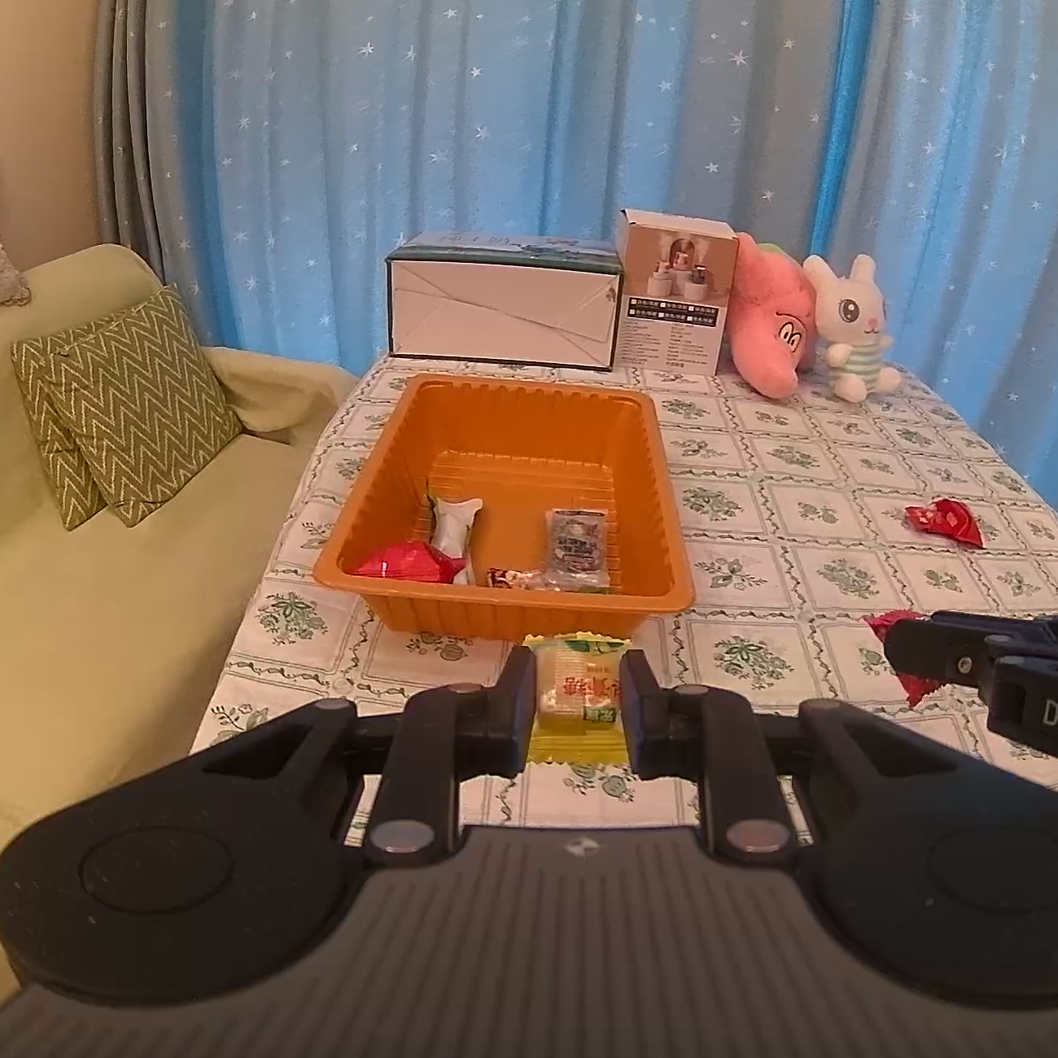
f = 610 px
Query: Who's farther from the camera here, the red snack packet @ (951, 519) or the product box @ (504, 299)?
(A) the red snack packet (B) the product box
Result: B
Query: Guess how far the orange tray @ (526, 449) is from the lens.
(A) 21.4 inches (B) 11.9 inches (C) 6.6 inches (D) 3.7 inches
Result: A
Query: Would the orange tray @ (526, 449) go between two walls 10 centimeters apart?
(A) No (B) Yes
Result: A
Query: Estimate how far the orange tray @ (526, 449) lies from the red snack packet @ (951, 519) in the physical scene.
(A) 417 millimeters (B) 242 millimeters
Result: A
